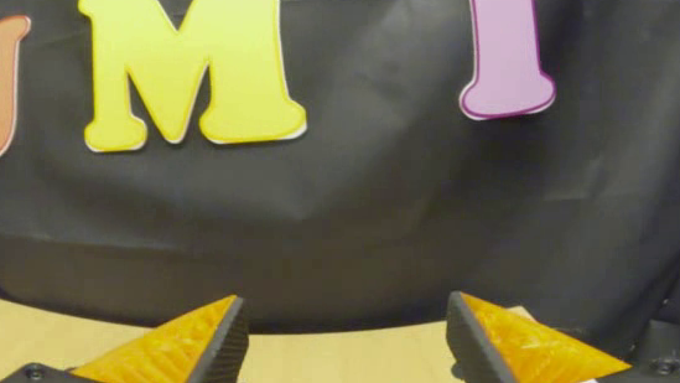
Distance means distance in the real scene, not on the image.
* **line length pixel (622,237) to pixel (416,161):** 49 cm
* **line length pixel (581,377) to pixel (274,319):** 66 cm
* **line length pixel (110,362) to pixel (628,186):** 82 cm
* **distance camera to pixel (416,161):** 60 cm
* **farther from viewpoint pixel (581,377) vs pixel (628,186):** Pixel (628,186)
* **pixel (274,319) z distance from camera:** 68 cm
